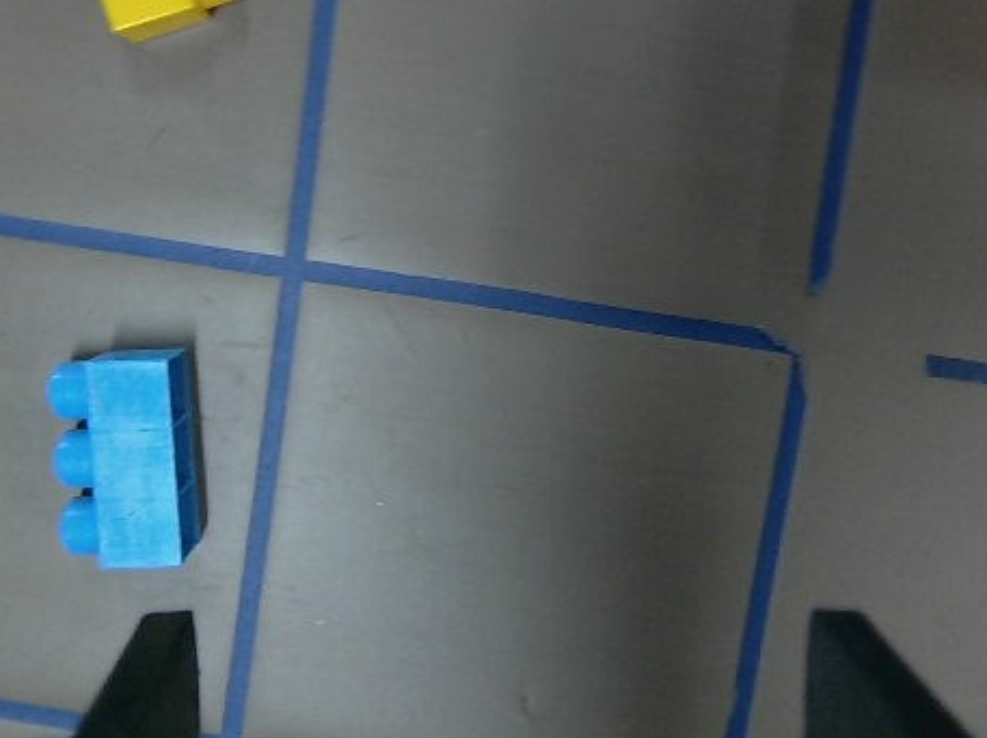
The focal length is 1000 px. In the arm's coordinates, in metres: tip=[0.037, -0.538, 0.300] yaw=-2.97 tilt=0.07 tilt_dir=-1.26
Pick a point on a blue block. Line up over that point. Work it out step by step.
Blue block: pixel (134, 516)
Going straight down, the gripper lands at: (469, 358)
Error right in the picture ≈ -0.150 m
Error up in the picture ≈ -0.064 m
Picture right, in the arm's axes = (cos(yaw), sin(yaw)) = (cos(-2.97), sin(-2.97)) = (-0.985, -0.171)
Picture up, in the arm's axes = (-sin(yaw), cos(yaw)) = (0.171, -0.985)
Move = error right × picture right + error up × picture up = -0.150 × (-0.985, -0.171) + (-0.064) × (0.171, -0.985) = (0.137, 0.089) m
Target = tip + move = (0.037, -0.538) + (0.137, 0.089) = (0.174, -0.449) m
Length of the move = √(0.137² + 0.089²) = 0.163 m
Lined up before the move (within 0.02 m)? 0.163 ≥ 0.02, so no
